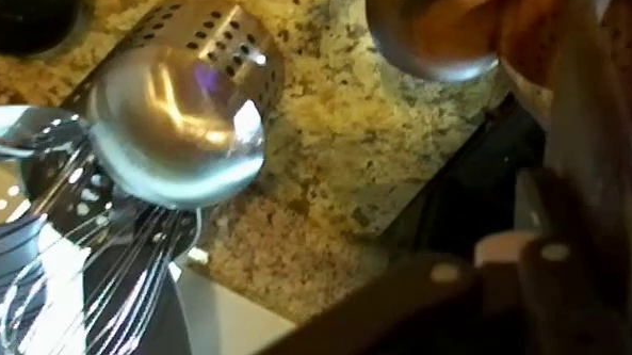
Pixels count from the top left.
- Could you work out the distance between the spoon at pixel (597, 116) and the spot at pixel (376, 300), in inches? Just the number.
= 2.1
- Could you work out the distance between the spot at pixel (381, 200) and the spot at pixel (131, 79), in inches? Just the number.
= 13.5
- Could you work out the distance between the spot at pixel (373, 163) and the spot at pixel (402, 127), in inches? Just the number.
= 2.0
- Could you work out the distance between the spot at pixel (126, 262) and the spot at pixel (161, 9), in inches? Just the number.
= 7.5
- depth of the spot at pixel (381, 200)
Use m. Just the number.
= 0.708
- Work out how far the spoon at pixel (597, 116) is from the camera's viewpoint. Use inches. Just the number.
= 5.3
